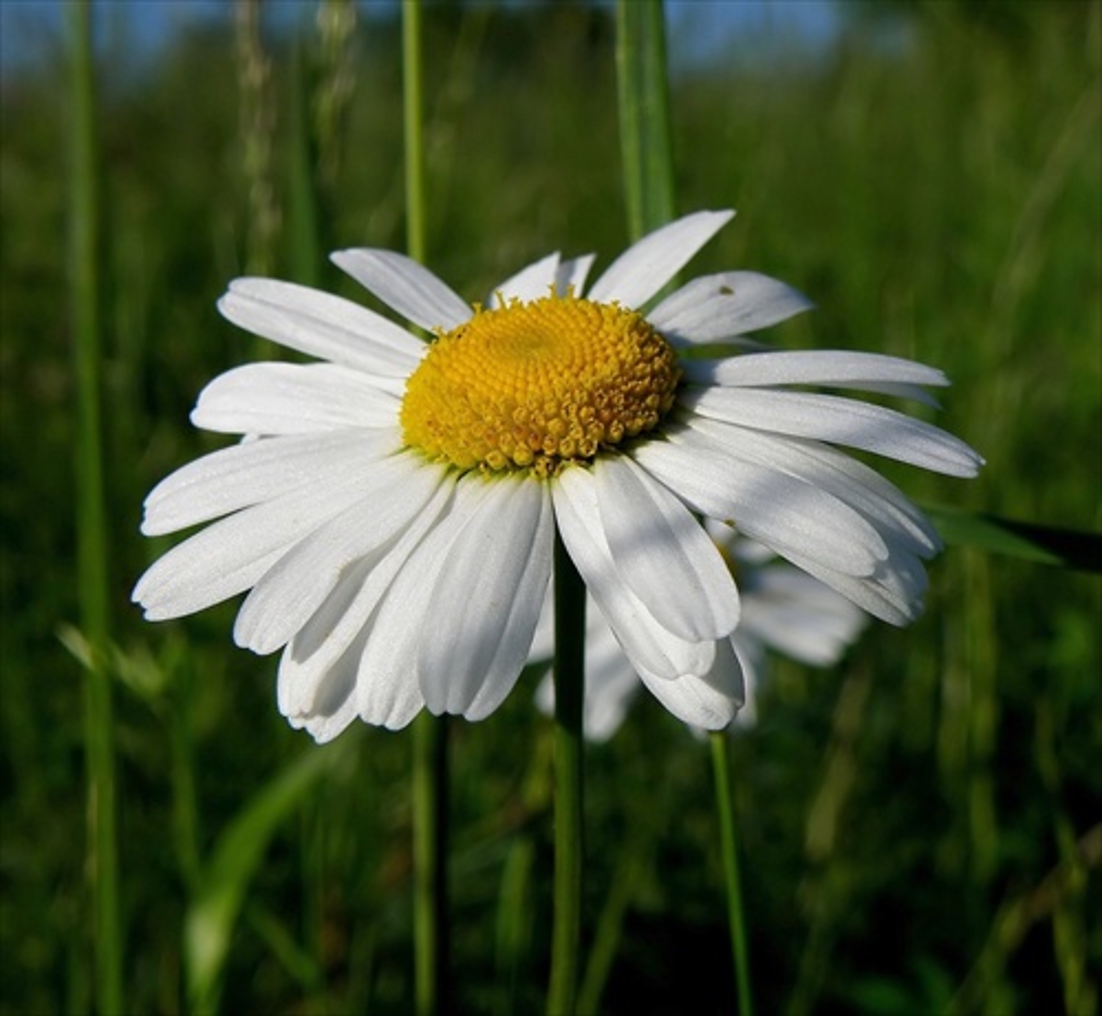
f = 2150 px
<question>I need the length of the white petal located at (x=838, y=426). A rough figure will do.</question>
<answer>roughly 0.02 m</answer>
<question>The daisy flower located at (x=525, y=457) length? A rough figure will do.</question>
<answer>roughly 0.05 m</answer>
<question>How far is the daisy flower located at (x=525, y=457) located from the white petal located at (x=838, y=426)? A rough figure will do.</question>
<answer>roughly 0.02 m</answer>
